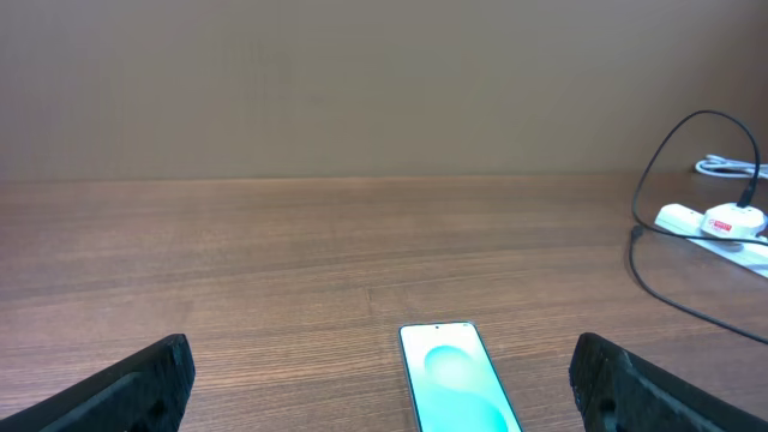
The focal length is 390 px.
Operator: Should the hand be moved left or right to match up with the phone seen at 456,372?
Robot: Pretty sure it's right.
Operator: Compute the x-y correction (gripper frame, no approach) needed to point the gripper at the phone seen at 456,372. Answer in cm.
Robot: Shift 5.6 cm right and 16.8 cm down.
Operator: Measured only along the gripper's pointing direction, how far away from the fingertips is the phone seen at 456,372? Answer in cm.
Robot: About 14.6 cm, forward only.
